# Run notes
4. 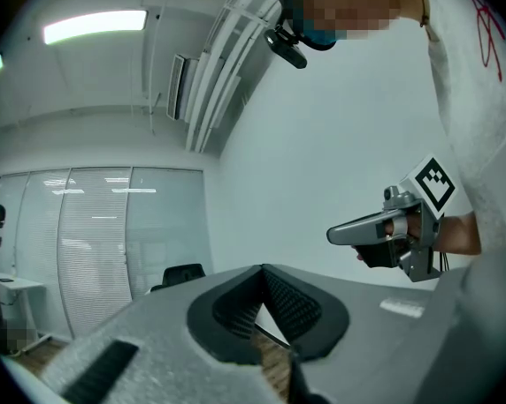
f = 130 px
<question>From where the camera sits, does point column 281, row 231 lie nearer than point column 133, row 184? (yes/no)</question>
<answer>Yes.</answer>
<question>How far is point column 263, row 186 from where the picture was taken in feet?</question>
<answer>Approximately 4.1 ft.</answer>
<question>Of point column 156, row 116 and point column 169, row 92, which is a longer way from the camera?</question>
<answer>Point column 156, row 116.</answer>
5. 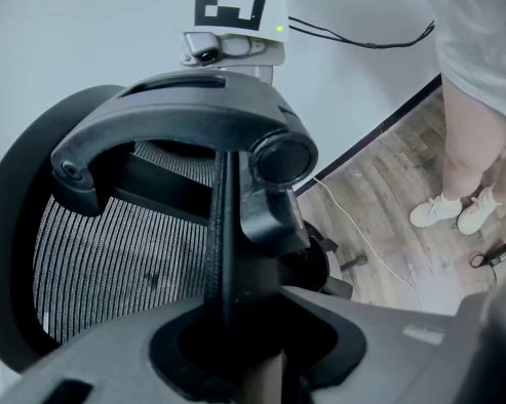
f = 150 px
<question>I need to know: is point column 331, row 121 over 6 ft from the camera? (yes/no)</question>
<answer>No.</answer>
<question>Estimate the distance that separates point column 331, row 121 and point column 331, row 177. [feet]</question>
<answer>Approximately 1.5 ft.</answer>
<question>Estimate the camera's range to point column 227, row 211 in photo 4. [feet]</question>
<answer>Approximately 6.6 ft.</answer>
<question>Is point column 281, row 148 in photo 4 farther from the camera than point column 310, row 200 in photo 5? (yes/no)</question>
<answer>No.</answer>
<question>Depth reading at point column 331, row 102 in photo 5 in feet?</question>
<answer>Approximately 2.4 ft.</answer>
